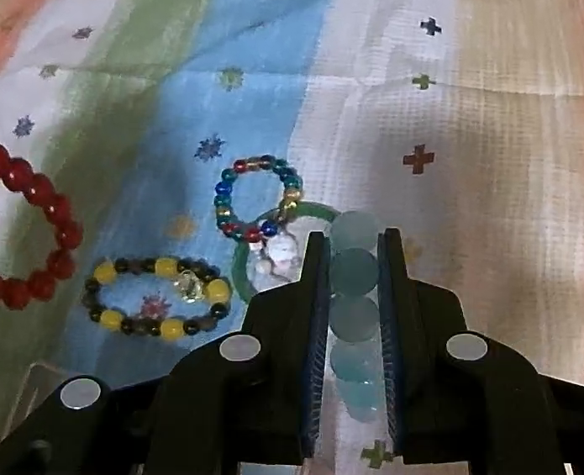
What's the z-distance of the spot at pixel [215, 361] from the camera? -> 7.8cm
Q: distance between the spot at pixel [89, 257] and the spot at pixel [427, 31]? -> 28.6cm
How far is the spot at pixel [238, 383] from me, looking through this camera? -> 7.6cm
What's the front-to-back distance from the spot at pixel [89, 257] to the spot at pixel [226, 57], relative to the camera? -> 5.2cm
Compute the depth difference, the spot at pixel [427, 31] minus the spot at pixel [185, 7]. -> -8.0cm
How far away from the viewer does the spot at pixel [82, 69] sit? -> 41.7cm
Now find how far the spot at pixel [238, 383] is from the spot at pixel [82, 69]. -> 41.9cm
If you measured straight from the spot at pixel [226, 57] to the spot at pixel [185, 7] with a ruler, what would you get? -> 9.2cm
